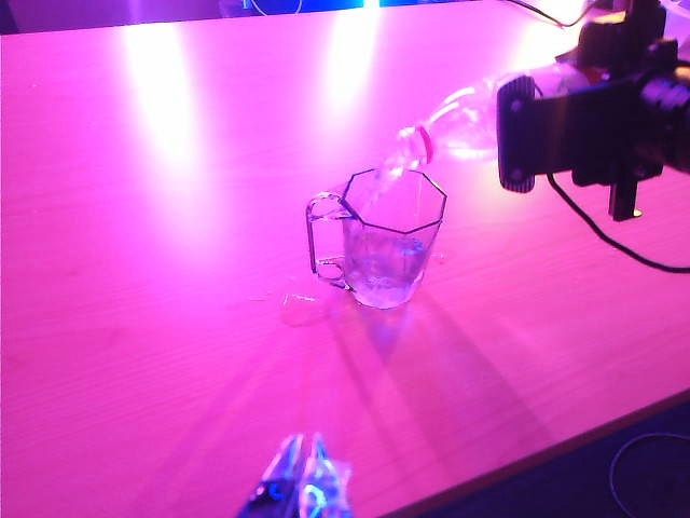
the mug at pixel (385, 251) L/R of the jaws: Right
jaw tips to the mug at pixel (385, 251) forward along the gripper's pointing direction: 26.2 cm
